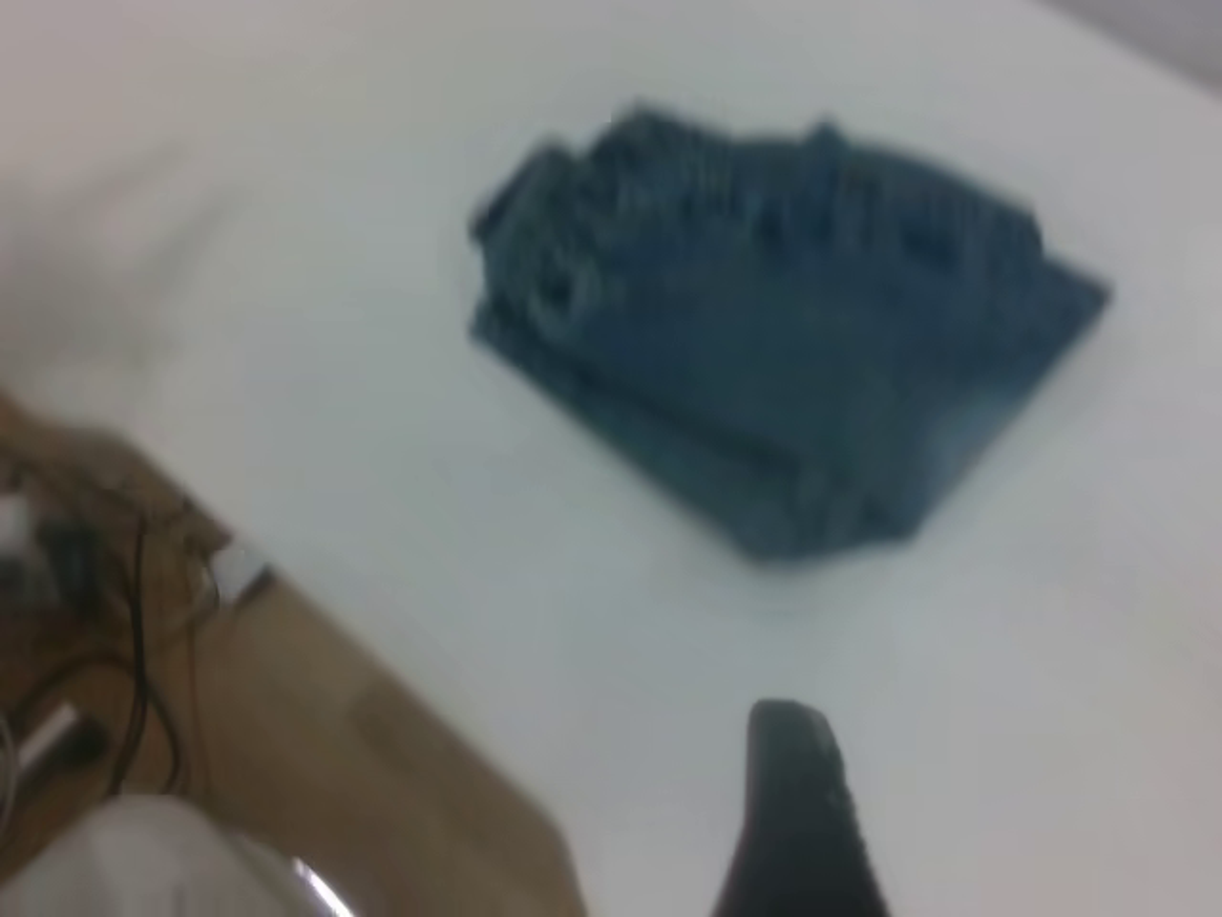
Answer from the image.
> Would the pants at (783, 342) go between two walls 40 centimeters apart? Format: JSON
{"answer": true}
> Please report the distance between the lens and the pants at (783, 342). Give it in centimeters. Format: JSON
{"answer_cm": 58.6}
